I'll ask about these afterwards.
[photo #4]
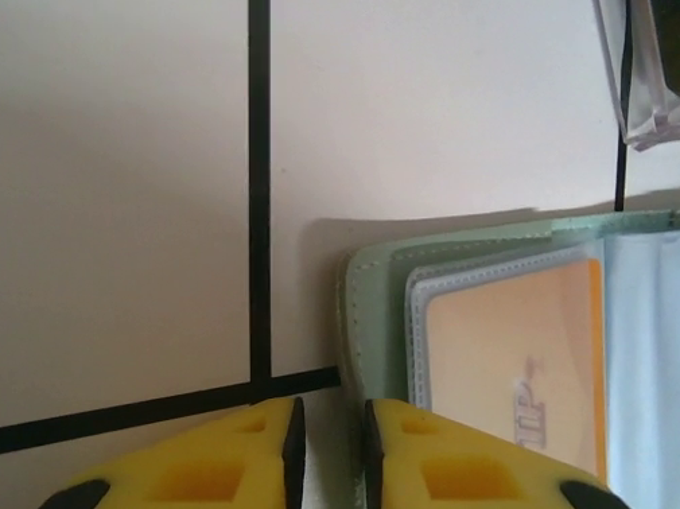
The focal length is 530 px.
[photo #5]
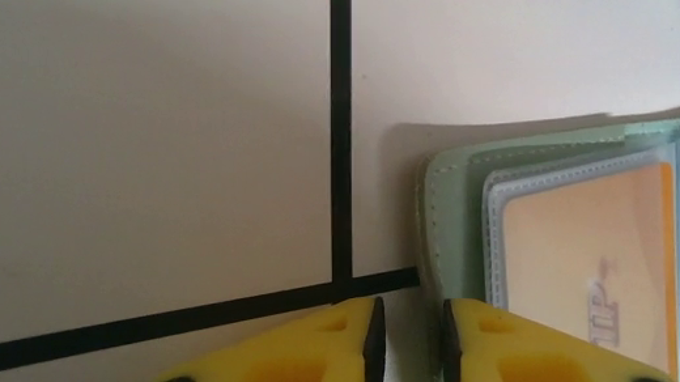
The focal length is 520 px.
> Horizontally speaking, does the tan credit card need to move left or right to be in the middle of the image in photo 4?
Left.
